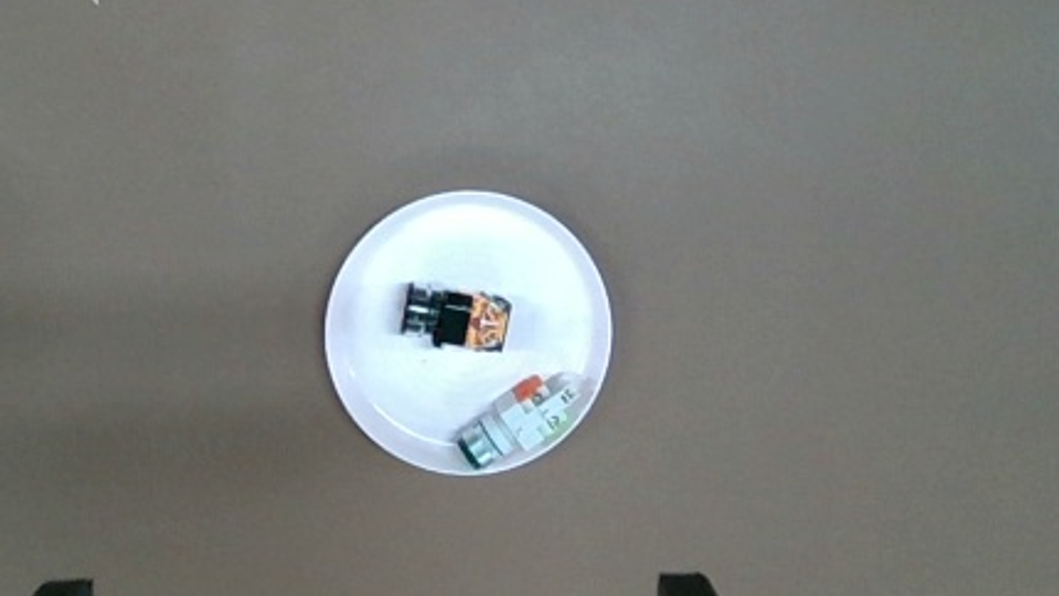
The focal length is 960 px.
1. Ignore everything else; how wide is the small white plate @ <375, 392>? Roughly is fine.
My estimate is 7 in.
2. Quick check: how far is the orange switch @ <459, 318> from the small white plate @ <375, 392>? Roughly is fine.
approx 3 in
